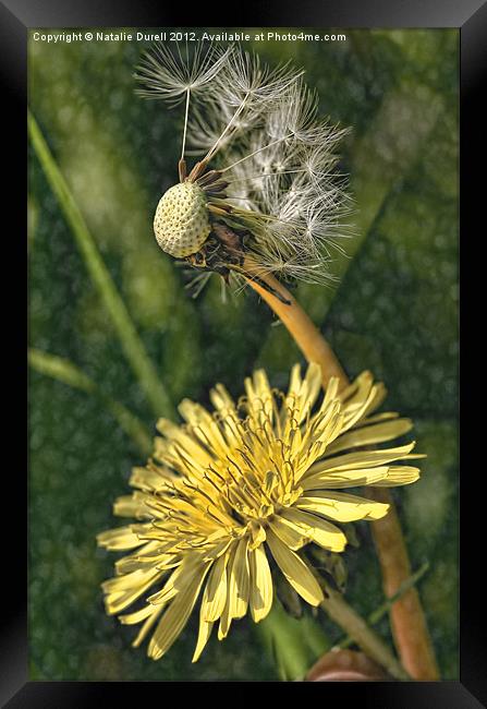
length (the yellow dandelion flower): 4.1 centimetres
